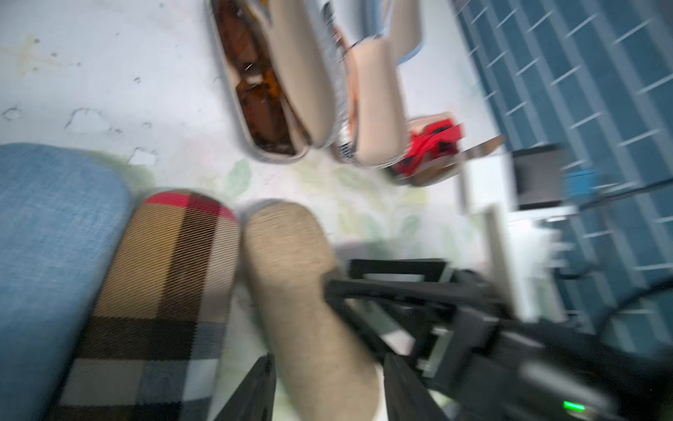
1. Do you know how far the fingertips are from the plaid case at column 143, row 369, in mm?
About 88 mm from the plaid case at column 143, row 369.
